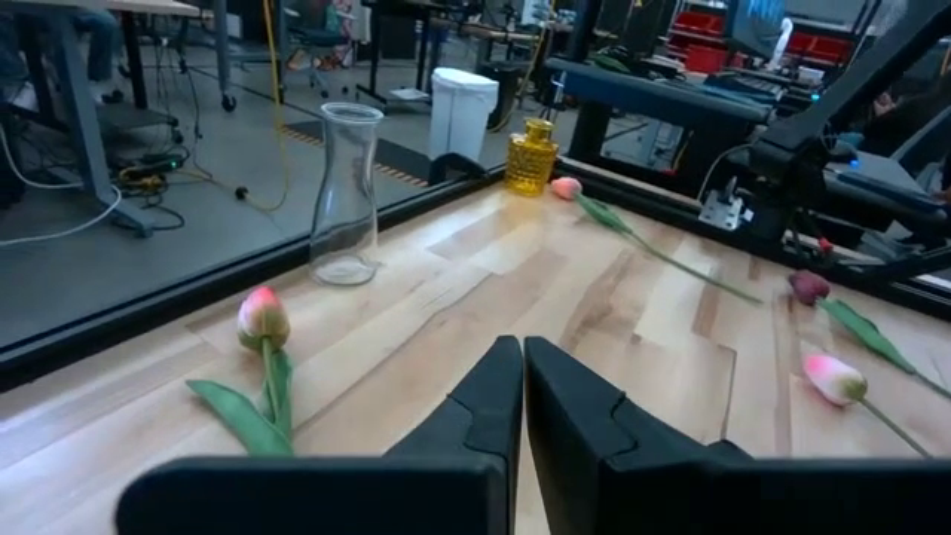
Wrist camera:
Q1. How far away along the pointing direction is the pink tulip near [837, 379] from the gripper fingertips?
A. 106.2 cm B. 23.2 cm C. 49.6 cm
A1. B

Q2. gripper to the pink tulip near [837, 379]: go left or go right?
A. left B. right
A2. B

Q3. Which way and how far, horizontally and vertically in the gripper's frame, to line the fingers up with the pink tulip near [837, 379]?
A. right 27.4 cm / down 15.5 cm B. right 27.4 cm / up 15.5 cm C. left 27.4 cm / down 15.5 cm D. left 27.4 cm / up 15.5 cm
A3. A

